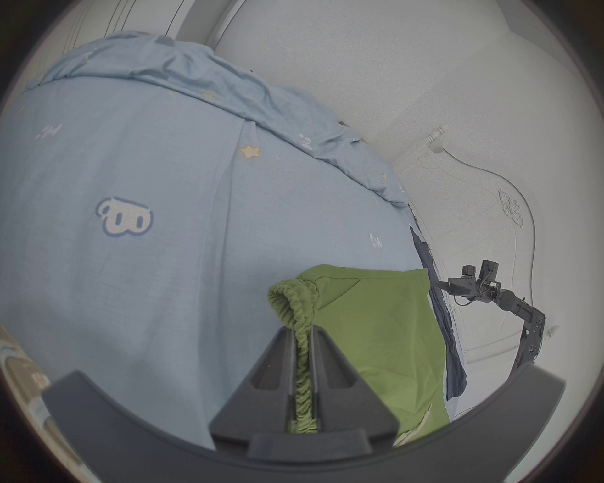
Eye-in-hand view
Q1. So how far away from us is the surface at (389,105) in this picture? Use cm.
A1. 107.8

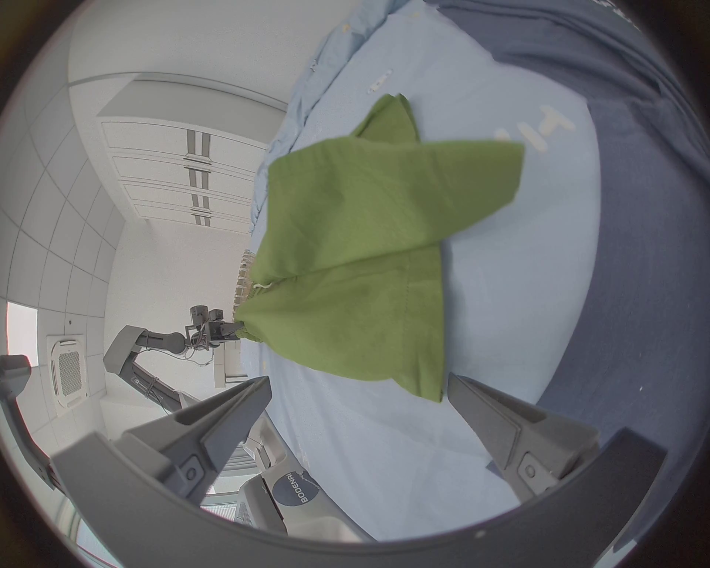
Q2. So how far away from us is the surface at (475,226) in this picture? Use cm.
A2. 9.5

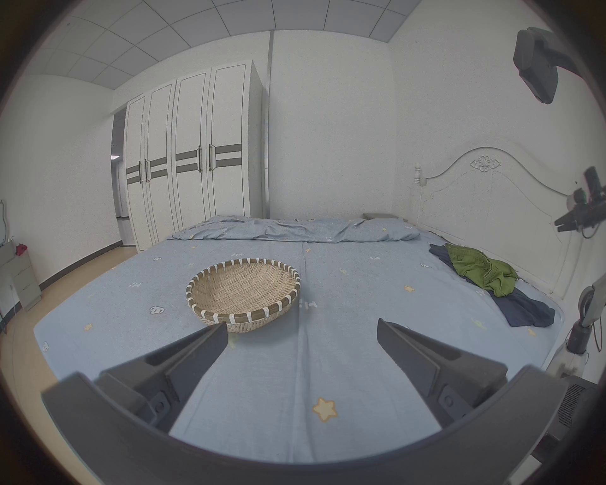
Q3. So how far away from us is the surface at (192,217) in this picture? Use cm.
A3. 138.2

